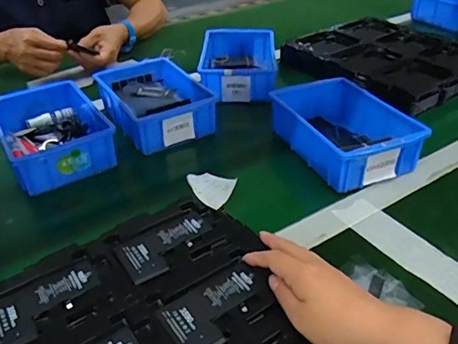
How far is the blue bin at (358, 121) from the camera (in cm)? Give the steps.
Endpoints: (270, 92), (410, 172)
Real span: about 22.1 cm
Apparent span = sqrt((410 - 270)^2 + (172 - 92)^2) = 161 px
Focal length: about 440 px
Distance = focal length * real span / apparent span = 440 * 22.1 / 161 = 60.4 cm
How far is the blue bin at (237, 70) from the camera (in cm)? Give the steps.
Endpoints: (197, 67), (277, 67)
Real span: about 14.8 cm
Apparent span = 277 - 197 = 80 px
Distance = focal length * real span / apparent span = 440 * 14.8 / 80 = 81.4 cm
